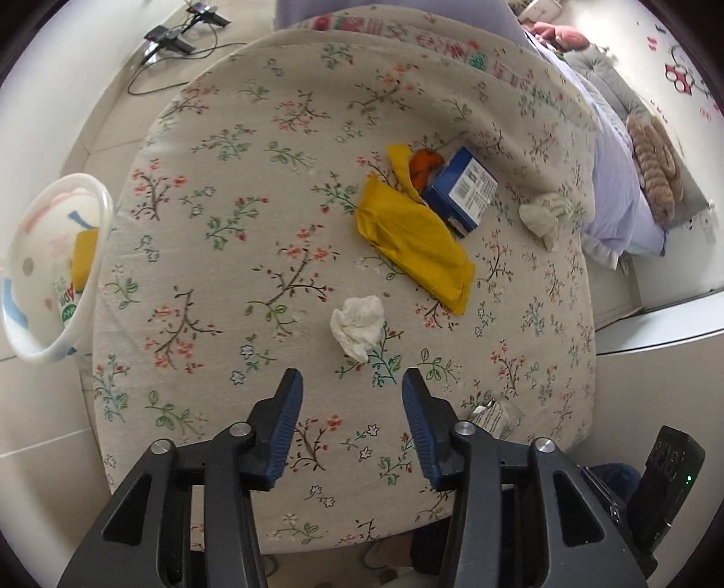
Locate a floral cloth and estimate the distance from the camera (cm). If something is missing from the image, reply "N/A". (281,235), 19.8 cm
Point to the blue box, then give the depth in cm. If something is missing from the image, reply "N/A". (462,190), 23.6 cm
Along the viewing direction, how far away is the crumpled white tissue at (358,324)? Reply in plain English. If something is missing from the image, reply "N/A". The image puts the crumpled white tissue at (358,324) at a depth of 18.7 cm.
distance from the surface at (328,526) to the yellow wrapper at (416,240)? Reply in plain English. If something is missing from the image, reply "N/A". A string stretched from the surface at (328,526) to the yellow wrapper at (416,240) would measure 24.2 cm.
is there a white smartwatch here No
